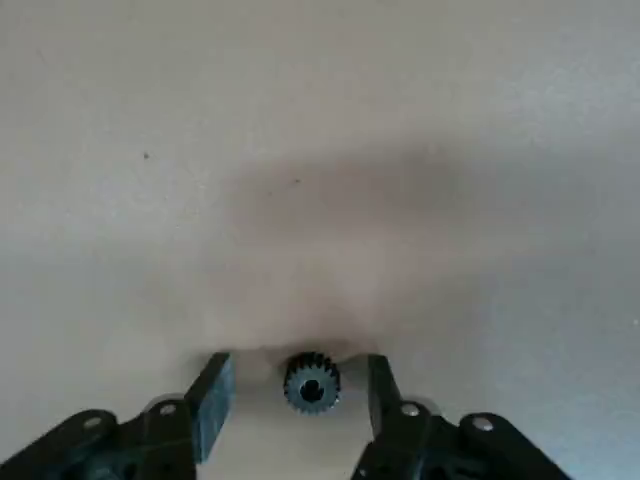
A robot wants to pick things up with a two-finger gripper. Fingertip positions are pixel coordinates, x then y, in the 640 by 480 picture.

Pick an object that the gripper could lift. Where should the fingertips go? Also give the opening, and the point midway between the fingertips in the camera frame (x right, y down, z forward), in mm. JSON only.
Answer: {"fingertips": [[257, 377], [367, 382]], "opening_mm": 44, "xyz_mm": [-4, 53, 153]}

